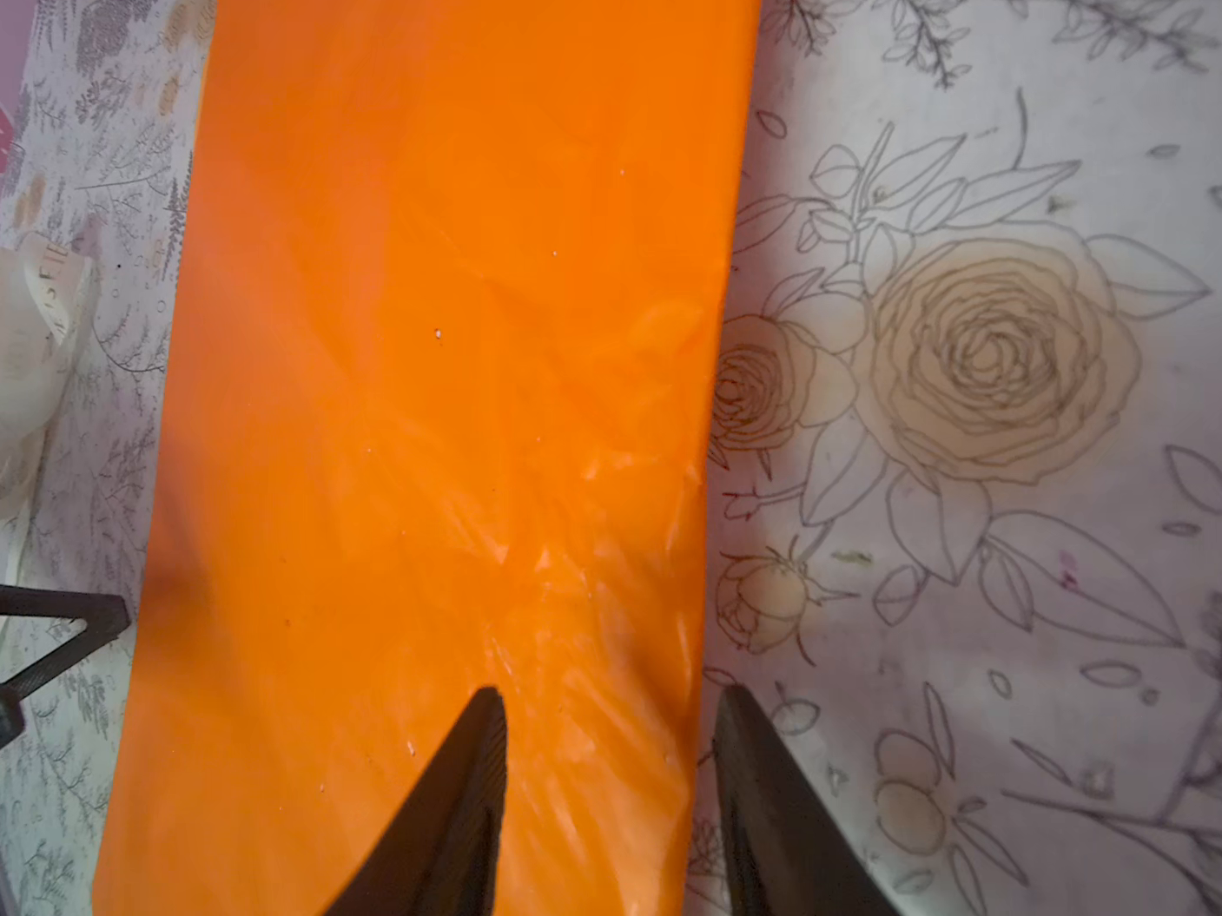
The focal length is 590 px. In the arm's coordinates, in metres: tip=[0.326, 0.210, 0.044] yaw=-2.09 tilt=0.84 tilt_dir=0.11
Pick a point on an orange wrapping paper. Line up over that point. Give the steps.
Orange wrapping paper: at (426, 524)
Spot straight below the gripper: (683, 680)
Offset right in the picture ≈ -0.072 m
Offset up in the picture ≈ 0.029 m
Picture right, in the arm's axes = (cos(yaw), sin(yaw)) = (cos(-2.09), sin(-2.09)) = (-0.496, -0.868)
Picture up, in the arm's axes = (-sin(yaw), cos(yaw)) = (0.868, -0.496)
Move = offset right × picture right + offset up × picture up = -0.072 × (-0.496, -0.868) + 0.029 × (0.868, -0.496) = (0.061, 0.048) m
New position = tip + move = (0.326, 0.210) + (0.061, 0.048) = (0.387, 0.258) m
Length of the move = √(0.061² + 0.048²) = 0.078 m
Lined up to begin with (within 0.02 m)? 0.078 ≥ 0.02, so no
